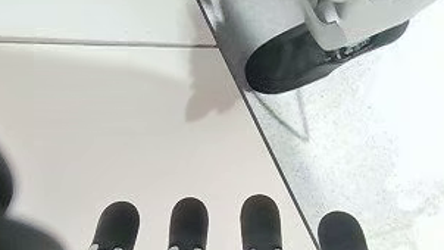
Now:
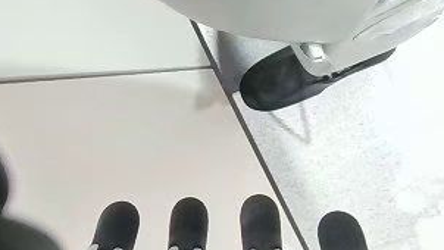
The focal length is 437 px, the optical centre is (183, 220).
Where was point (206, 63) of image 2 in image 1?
[212, 42]
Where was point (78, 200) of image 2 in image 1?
[78, 173]
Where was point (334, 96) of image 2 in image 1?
[342, 78]
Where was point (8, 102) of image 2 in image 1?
[4, 67]
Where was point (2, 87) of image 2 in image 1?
out of view
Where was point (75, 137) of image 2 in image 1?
[75, 108]
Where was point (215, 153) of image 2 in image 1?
[219, 133]
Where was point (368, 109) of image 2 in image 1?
[376, 91]
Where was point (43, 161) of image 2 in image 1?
[41, 130]
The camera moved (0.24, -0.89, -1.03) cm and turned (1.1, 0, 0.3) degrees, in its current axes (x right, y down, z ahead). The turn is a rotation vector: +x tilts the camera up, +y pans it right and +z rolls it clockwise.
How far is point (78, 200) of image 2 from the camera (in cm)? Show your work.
Same point in image 1: (78, 173)
Lens distortion: small
Corrected for the turn = (78, 173) rotated by (-1.1, 0, -0.3) degrees = (78, 182)
Shift in y = 182 - 200 = -18 px
Pixels from centre = 182 - 220 = -38 px
Depth = (focal length * move down - pixels from centre * move ahead) / shift = (437 * (-0.89) - (-38) * (-1.03)) / (-18) = (-388.93 - 39.14) / (-18) = -428.07 / (-18) = 23.8 cm
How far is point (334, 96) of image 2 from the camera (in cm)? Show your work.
Same point in image 1: (342, 78)
Lens distortion: small
Corrected for the turn = (342, 78) rotated by (-1.1, 0, -0.3) degrees = (340, 86)
Shift in y = 86 - 96 = -10 px
Pixels from centre = 86 - 220 = -134 px
Depth = (focal length * move down - pixels from centre * move ahead) / shift = (437 * (-0.89) - (-134) * (-1.03)) / (-10) = (-388.93 - 138.02) / (-10) = -526.95 / (-10) = 52.7 cm
